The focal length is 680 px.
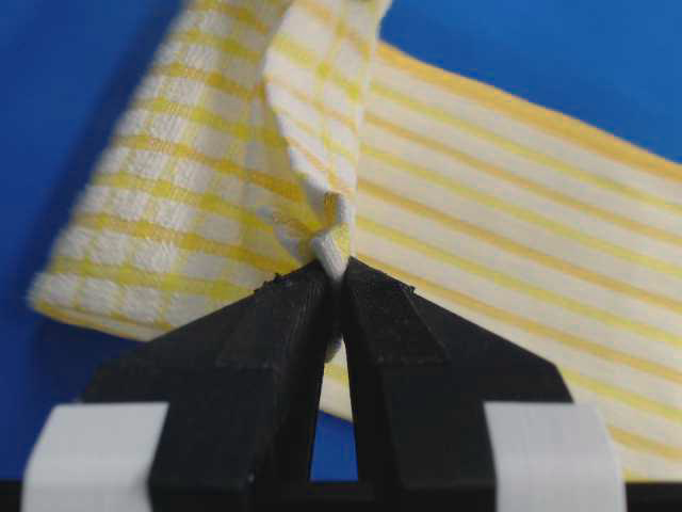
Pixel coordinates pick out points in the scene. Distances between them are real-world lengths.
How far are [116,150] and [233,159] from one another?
0.115 feet

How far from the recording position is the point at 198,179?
20.1cm

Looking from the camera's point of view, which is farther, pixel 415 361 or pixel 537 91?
pixel 537 91

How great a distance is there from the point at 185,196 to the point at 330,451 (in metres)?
0.085

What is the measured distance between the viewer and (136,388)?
0.075 metres

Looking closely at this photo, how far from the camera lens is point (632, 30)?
27.1cm

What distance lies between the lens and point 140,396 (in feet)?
0.241

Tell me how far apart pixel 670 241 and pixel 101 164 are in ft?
0.637

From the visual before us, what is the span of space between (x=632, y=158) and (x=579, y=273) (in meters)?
0.054

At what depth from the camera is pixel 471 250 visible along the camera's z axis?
0.223m

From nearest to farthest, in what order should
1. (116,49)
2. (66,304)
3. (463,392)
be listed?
(463,392) < (66,304) < (116,49)

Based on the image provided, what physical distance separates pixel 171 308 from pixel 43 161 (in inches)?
2.57

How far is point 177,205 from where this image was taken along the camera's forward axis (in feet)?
0.643

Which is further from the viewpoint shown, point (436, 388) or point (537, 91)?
point (537, 91)

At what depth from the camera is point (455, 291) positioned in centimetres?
21.7

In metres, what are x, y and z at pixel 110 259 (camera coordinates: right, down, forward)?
(-0.060, 0.002, 0.187)

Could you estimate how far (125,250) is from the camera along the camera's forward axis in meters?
0.188

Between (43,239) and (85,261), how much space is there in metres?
0.022

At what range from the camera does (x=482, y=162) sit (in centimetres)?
23.5

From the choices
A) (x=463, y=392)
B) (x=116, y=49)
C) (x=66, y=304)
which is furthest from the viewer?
(x=116, y=49)

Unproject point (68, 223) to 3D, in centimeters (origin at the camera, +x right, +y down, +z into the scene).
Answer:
(-7.6, -0.8, 19.9)

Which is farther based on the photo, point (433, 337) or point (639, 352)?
point (639, 352)

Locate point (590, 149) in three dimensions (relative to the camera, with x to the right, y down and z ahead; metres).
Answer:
(0.095, -0.037, 0.246)
